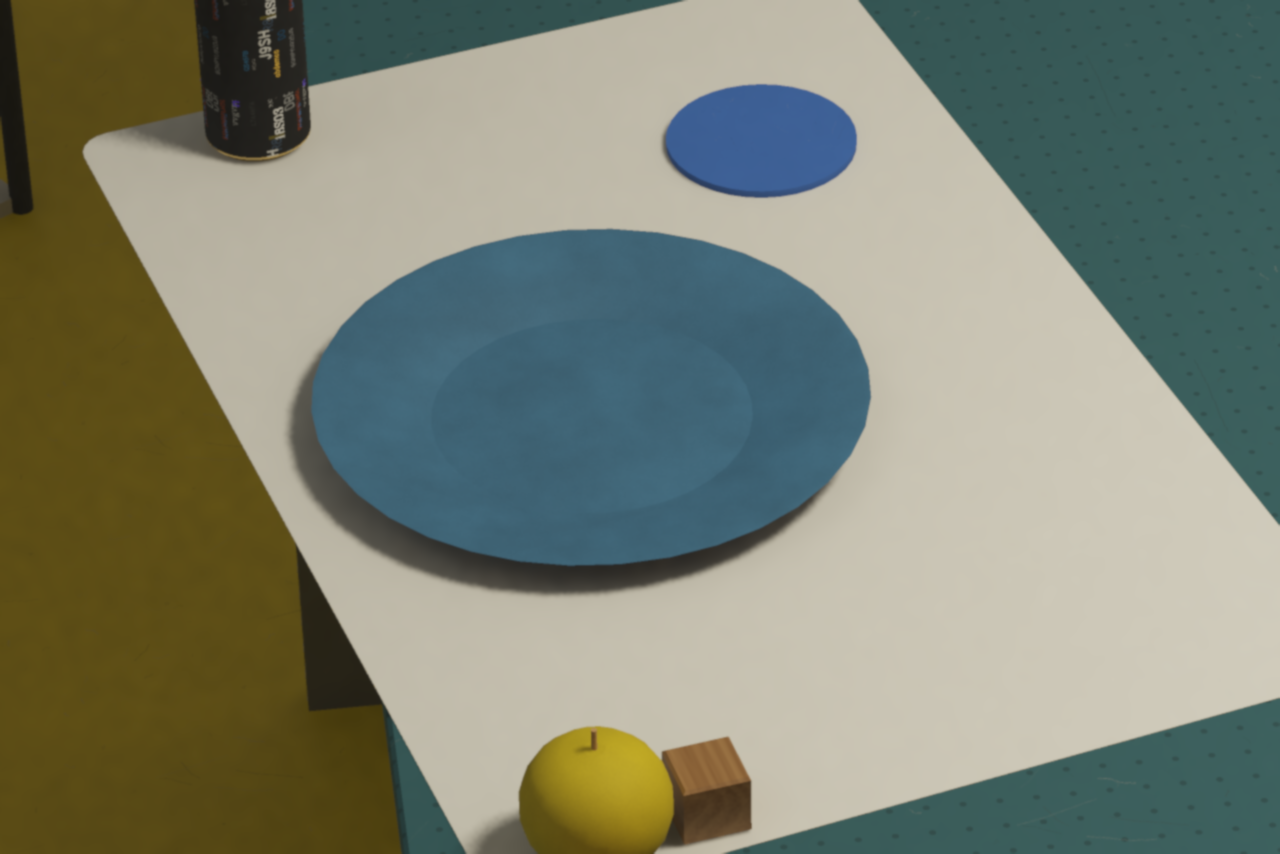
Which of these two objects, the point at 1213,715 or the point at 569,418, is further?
the point at 569,418

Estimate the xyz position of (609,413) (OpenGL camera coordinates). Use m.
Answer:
(-0.014, 0.006, -2.359)

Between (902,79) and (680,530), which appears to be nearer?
(680,530)

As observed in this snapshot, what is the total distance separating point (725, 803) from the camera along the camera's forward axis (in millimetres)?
2119

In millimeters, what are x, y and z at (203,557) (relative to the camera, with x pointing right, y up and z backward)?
(-311, -93, -3624)

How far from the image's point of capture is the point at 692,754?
2128mm

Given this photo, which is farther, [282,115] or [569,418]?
[282,115]

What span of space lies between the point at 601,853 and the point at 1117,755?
0.239 metres

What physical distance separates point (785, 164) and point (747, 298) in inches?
5.01

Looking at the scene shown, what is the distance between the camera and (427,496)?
2.299 m

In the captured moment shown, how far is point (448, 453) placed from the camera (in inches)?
92.01

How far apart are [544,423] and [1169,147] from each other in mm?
381

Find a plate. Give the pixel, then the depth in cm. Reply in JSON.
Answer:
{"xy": [591, 396], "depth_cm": 237.0}

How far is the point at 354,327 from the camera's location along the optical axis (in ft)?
7.854

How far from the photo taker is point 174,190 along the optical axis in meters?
2.517

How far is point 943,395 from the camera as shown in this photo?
7.783 ft

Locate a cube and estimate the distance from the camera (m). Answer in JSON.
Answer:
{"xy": [709, 790], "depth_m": 2.112}

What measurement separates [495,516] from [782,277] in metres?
0.216

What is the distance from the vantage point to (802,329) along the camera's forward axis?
239.2cm
